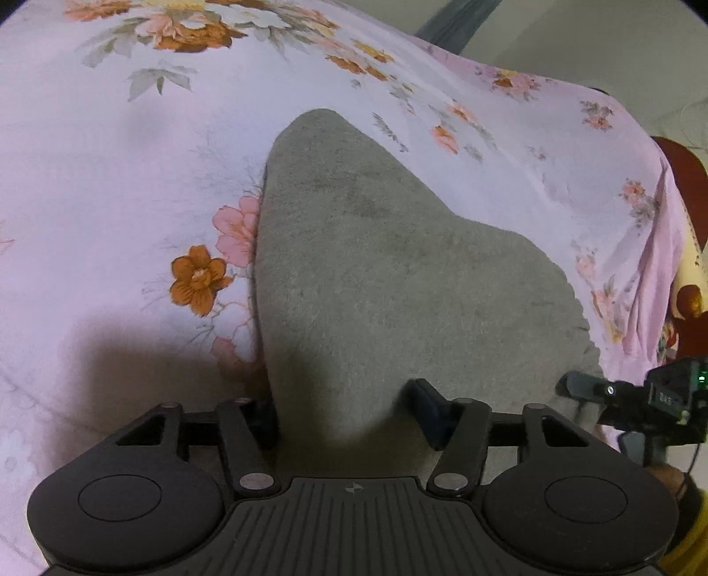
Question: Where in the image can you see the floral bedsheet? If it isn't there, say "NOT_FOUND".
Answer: 110,177

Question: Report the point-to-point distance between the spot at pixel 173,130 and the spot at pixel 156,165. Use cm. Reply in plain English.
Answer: Looks like 3.8 cm.

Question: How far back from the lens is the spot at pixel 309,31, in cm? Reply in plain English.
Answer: Roughly 37.6 cm from the viewpoint.

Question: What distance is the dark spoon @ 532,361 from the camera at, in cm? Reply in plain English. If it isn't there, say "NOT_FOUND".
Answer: NOT_FOUND

